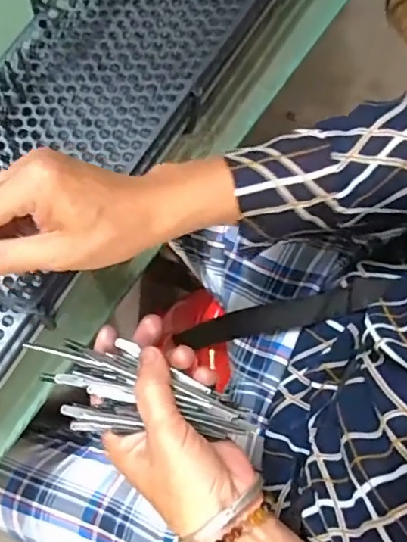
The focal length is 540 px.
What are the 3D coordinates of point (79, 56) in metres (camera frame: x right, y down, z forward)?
(-0.102, -0.173, 0.440)

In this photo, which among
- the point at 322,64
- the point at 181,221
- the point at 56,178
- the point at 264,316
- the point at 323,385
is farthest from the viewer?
the point at 322,64

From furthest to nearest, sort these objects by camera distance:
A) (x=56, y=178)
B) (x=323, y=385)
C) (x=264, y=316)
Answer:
(x=264, y=316) → (x=323, y=385) → (x=56, y=178)

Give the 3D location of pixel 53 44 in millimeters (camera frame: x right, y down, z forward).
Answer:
(-123, -183, 438)

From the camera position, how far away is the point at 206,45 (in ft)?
1.482

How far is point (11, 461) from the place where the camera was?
503 mm

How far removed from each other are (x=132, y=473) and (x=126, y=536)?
193 mm

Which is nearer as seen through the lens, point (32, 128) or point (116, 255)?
point (116, 255)

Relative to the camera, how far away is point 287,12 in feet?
1.799

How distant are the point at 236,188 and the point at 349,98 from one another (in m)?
1.188

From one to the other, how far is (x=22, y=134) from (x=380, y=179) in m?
0.259

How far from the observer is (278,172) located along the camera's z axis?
33.3 cm

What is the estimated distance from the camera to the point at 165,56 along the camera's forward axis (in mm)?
447

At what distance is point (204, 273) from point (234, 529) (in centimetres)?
31.4

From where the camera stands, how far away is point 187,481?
288mm

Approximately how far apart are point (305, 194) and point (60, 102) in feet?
0.695

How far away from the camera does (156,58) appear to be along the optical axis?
44.5 centimetres

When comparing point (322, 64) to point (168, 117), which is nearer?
point (168, 117)

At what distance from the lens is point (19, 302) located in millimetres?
377

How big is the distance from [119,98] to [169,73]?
4.6 centimetres

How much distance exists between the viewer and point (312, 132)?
34.8 centimetres

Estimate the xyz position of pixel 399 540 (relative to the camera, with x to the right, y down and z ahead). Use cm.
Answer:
(8.5, 11.9, 24.8)

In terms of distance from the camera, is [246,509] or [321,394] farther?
[321,394]
